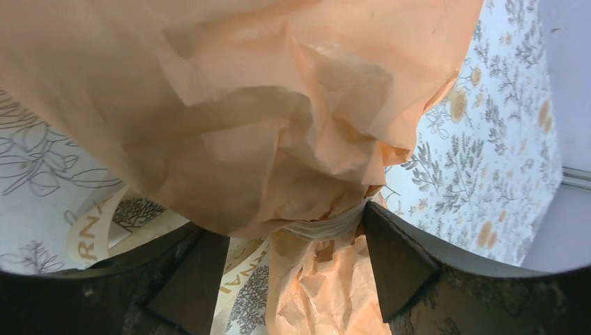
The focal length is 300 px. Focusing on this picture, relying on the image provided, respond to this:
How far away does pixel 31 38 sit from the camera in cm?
7.0

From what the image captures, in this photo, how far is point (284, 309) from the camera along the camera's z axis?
0.509 ft

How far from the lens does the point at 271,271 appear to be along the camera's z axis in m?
0.147

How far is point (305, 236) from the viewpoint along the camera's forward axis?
12.5 centimetres

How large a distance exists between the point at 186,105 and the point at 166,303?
0.051 metres

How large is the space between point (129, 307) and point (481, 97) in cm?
35.7

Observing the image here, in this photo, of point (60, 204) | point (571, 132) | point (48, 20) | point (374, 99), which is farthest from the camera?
point (571, 132)

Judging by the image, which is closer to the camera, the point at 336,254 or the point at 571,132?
the point at 336,254

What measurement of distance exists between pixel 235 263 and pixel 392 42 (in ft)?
0.473

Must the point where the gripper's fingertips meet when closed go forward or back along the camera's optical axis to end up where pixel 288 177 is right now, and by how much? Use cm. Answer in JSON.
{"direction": "back", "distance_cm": 5.5}

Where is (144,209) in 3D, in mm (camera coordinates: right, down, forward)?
(-73, 18, 142)

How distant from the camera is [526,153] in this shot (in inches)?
17.32

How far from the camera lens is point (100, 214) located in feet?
0.431

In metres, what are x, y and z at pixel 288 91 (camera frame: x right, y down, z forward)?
(-0.002, -0.021, 0.078)

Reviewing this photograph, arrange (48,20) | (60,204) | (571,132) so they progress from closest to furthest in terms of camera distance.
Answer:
(48,20) → (60,204) → (571,132)

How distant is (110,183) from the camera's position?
0.131 m

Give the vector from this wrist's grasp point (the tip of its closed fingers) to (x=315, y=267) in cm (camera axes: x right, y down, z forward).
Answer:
(0.9, 2.9, -0.2)

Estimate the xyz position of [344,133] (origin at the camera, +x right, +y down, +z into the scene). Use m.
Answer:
(0.014, -0.012, 0.094)

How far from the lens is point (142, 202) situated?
0.462ft

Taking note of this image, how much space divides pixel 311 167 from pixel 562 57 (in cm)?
48.6

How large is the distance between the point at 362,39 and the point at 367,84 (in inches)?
0.49

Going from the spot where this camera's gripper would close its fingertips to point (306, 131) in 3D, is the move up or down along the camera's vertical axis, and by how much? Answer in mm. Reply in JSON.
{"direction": "up", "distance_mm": 29}

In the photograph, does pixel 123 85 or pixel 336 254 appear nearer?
pixel 123 85

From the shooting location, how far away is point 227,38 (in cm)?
7.4

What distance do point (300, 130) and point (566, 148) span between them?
666 mm

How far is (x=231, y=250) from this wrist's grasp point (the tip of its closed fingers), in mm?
53

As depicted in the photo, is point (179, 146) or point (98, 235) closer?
point (179, 146)
